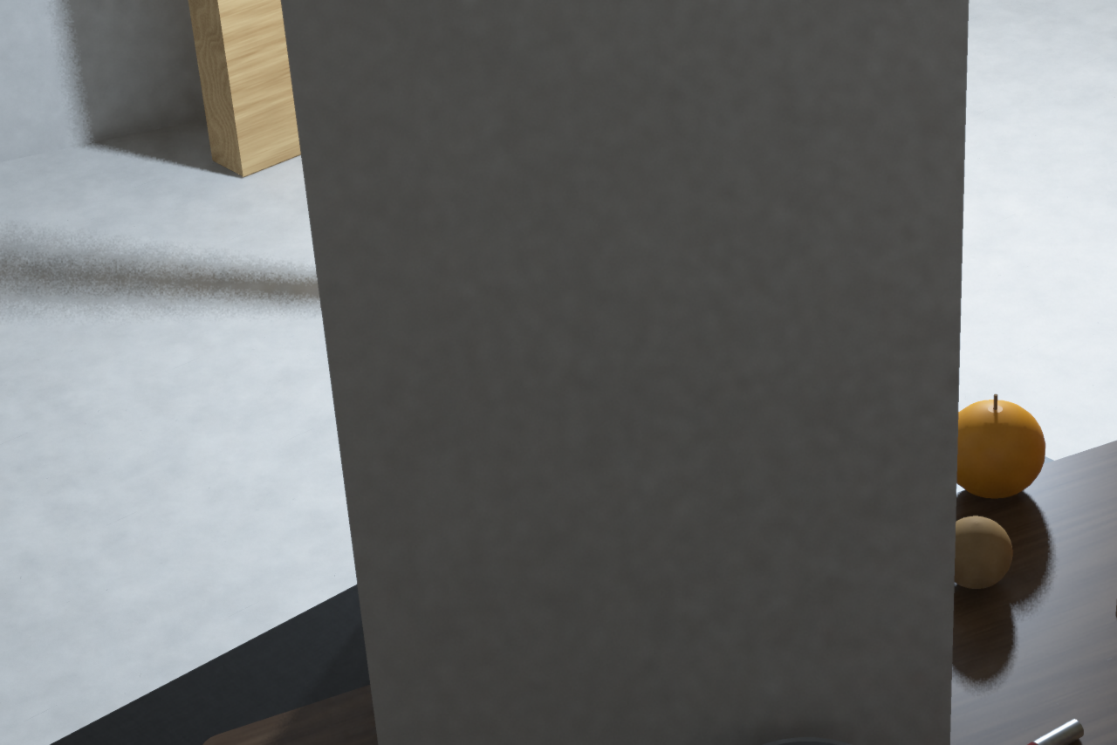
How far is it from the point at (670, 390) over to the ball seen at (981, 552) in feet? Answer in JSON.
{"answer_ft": 1.3}
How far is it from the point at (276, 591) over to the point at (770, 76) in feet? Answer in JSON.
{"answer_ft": 5.5}
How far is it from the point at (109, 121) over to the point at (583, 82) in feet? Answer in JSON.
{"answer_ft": 9.0}
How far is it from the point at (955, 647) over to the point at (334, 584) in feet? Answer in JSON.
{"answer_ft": 4.3}
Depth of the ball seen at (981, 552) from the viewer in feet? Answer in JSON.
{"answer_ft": 4.5}
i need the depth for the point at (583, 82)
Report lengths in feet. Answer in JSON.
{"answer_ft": 3.2}
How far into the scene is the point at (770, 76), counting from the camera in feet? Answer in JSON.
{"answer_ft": 3.2}
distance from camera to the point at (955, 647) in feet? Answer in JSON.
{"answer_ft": 4.4}
